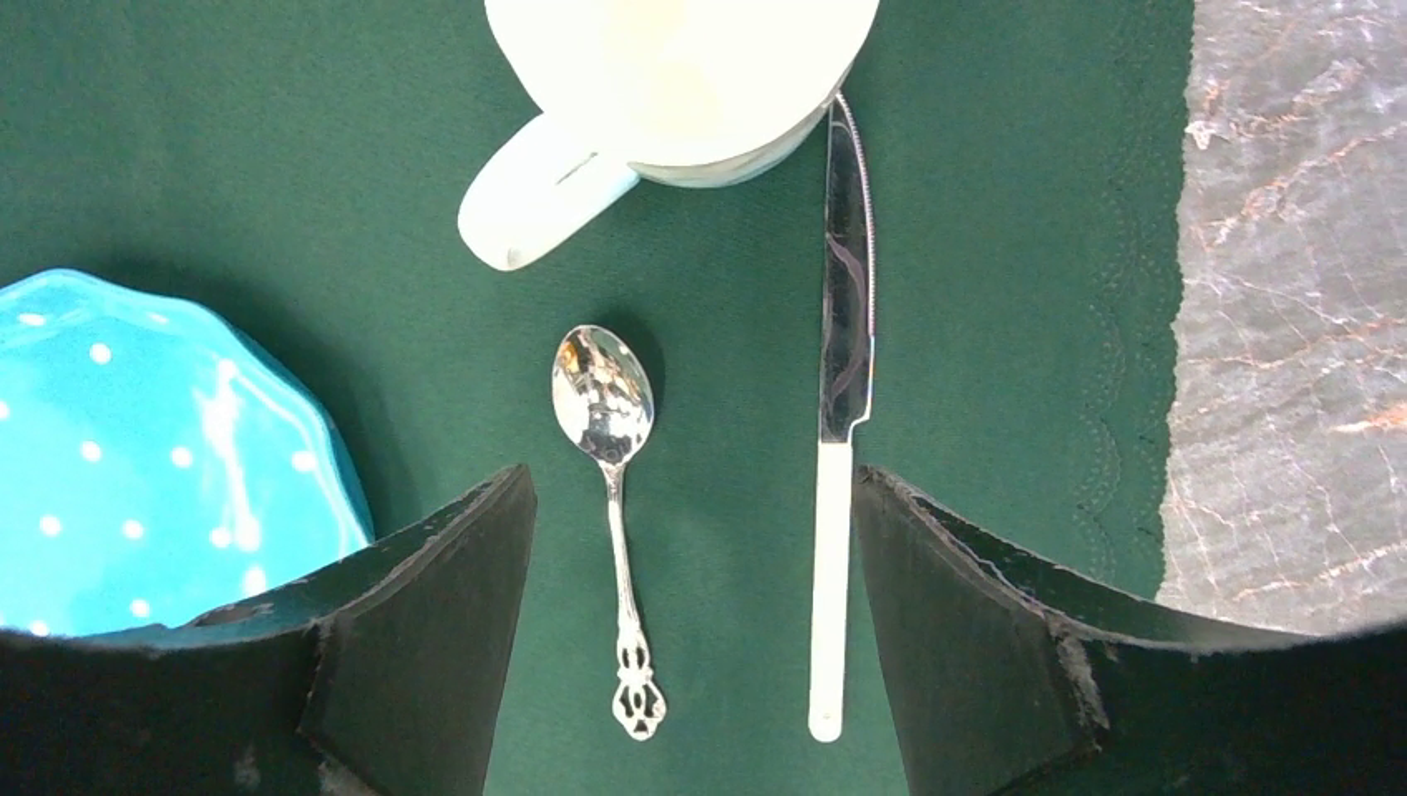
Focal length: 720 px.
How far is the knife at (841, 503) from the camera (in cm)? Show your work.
True size: about 22.6 cm
Opposite edges: (834, 740), (854, 127)
Size in the image = sqrt((854 - 834)^2 + (740 - 127)^2) = 613 px
Depth = focal length * true size / size in the image = 720 * 22.6 / 613 = 26.5 cm
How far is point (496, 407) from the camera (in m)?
0.26
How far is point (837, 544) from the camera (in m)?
0.26
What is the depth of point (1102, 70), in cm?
22.8
